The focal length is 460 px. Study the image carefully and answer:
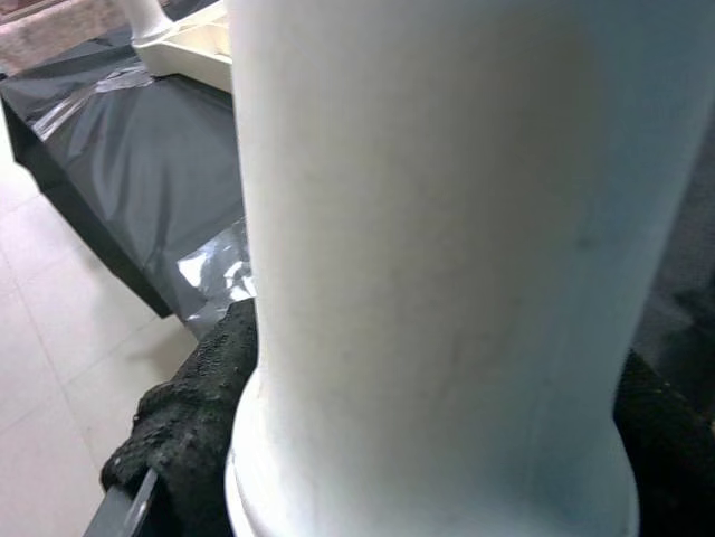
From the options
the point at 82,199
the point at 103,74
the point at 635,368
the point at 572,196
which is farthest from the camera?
the point at 103,74

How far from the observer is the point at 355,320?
0.166ft

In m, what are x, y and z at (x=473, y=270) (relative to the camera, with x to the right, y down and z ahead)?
(0.012, 0.000, 0.046)

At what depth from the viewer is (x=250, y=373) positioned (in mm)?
71

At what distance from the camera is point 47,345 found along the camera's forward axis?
3.611ft

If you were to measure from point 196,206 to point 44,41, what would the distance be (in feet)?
2.620

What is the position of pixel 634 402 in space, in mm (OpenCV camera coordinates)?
(42, 20, 65)

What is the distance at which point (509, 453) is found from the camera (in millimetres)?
55

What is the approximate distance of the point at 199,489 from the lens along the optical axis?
0.058 m

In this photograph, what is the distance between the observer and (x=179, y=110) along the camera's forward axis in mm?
389

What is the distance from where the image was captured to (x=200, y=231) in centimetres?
27.2

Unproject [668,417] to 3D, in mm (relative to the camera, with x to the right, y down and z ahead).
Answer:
(45, 21, 63)

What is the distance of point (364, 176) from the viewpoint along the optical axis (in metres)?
0.045

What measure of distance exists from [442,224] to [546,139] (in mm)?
12

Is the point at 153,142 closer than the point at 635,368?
No

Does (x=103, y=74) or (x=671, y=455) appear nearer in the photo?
(x=671, y=455)

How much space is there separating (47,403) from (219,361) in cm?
116.7

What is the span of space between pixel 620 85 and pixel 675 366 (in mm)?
151

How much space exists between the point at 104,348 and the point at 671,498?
1.179 metres

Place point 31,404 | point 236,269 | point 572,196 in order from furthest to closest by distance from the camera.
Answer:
point 31,404 → point 236,269 → point 572,196

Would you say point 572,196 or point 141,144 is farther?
point 141,144

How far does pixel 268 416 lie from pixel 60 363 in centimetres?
121.7

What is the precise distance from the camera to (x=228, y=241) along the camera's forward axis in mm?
259
